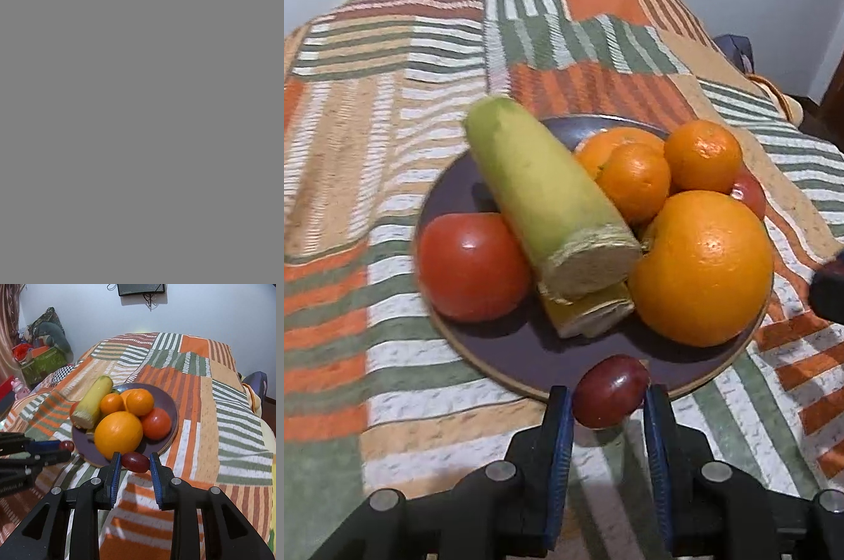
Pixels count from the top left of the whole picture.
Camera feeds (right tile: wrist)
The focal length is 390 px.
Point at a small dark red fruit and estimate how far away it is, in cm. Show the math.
Location: (614, 388)
Edges: (589, 369), (630, 414)
Size in the image = sqrt((630 - 589)^2 + (414 - 369)^2) = 61 px
Real size: about 1.9 cm
Depth = focal length * real size / size in the image = 390 * 1.9 / 61 = 12.1 cm
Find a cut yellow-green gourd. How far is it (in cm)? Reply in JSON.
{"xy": [541, 195], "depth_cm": 13.0}
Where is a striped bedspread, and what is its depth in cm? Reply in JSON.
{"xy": [295, 270], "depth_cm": 17.3}
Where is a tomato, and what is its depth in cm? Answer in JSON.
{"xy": [472, 268], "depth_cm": 14.1}
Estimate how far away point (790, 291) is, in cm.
20.4
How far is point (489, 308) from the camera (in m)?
0.15
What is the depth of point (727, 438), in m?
0.15
